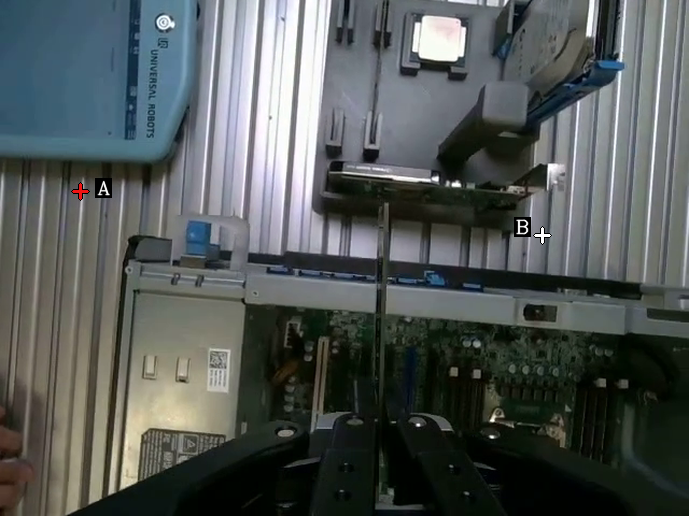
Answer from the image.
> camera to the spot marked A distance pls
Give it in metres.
0.411 m.
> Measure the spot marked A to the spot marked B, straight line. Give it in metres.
0.457 m.
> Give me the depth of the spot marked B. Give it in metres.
0.418 m.
